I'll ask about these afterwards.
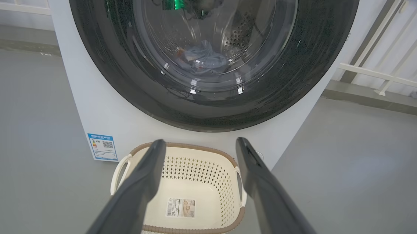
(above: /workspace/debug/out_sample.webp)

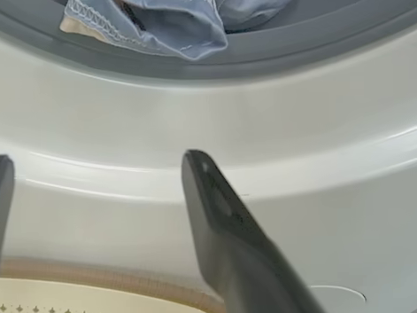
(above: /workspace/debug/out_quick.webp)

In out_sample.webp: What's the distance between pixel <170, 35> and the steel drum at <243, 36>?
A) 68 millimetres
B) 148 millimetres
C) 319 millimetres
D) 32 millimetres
B)
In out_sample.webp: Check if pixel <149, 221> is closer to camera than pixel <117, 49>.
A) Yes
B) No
B)
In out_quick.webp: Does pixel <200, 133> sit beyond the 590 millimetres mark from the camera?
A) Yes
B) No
B)
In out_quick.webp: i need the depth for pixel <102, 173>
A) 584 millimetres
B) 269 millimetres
B)
